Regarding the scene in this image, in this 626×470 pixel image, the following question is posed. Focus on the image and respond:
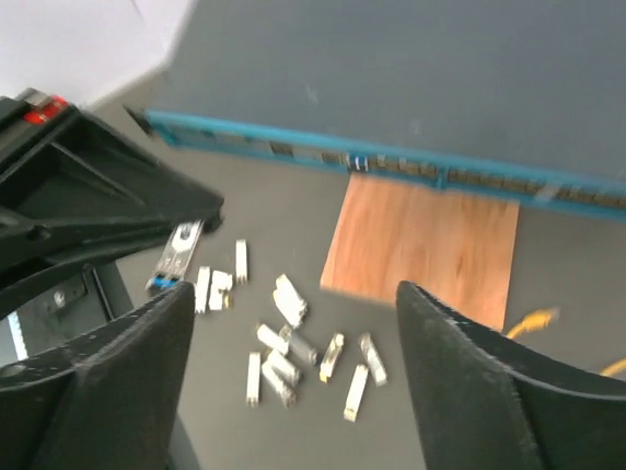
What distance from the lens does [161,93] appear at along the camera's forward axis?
308 millimetres

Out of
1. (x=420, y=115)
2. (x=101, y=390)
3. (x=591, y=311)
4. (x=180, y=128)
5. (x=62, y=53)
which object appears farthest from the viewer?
(x=62, y=53)

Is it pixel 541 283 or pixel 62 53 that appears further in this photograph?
pixel 62 53

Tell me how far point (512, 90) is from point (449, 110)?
0.139ft

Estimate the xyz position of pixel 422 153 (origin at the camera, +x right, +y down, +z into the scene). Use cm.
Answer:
(6.8, -5.0, 26.7)

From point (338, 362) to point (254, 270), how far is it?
0.538 ft

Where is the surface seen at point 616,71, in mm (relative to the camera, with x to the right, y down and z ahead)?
(191, -102, 268)

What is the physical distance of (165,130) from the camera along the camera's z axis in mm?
318

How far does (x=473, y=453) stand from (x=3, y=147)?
202 millimetres

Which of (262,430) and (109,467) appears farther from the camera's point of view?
(262,430)

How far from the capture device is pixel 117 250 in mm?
200

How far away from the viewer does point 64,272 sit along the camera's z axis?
7.73 inches

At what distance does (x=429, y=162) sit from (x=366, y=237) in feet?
0.974

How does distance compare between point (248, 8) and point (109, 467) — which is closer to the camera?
point (109, 467)

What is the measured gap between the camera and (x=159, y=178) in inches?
8.18

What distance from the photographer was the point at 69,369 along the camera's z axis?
70 mm

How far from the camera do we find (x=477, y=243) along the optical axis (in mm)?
539

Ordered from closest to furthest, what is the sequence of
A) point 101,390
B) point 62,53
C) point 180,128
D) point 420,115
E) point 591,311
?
point 101,390 < point 420,115 < point 180,128 < point 591,311 < point 62,53

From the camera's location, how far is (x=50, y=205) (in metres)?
0.180

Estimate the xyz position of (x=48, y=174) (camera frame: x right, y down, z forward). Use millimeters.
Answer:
(-119, -27, 189)

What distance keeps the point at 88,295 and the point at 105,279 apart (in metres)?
0.031

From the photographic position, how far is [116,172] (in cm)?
20.2

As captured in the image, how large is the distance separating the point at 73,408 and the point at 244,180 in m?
0.587
